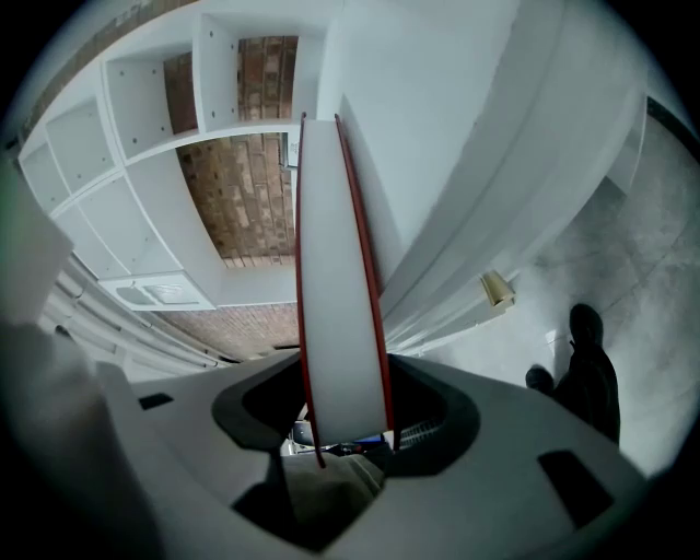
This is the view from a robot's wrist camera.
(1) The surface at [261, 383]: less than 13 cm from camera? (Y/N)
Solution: Y
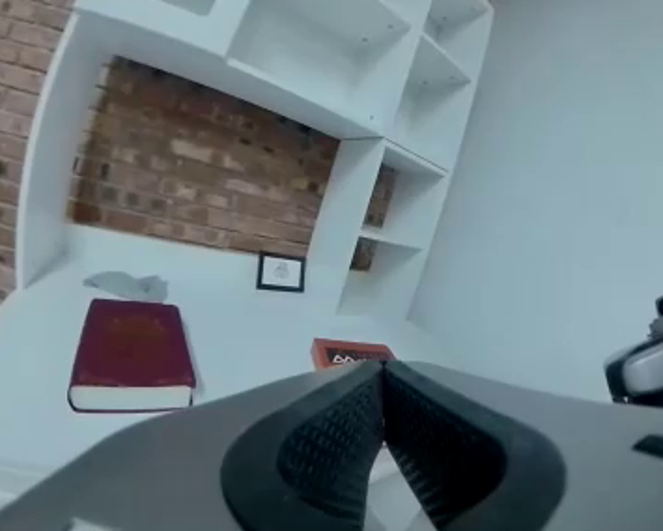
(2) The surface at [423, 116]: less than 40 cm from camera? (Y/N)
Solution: N
